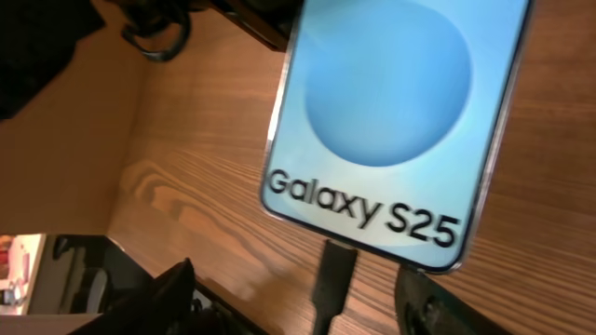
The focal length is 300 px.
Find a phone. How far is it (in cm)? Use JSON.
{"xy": [387, 125], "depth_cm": 9.3}
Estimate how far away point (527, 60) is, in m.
0.299
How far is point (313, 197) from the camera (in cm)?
10.3
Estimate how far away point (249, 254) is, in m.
0.493
